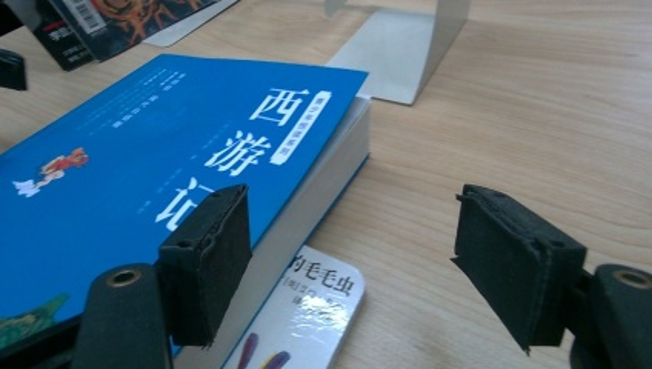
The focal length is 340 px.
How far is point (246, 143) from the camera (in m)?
0.15
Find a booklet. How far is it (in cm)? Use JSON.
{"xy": [303, 319], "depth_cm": 13.6}
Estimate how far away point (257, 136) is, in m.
0.16
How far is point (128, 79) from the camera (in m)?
0.22
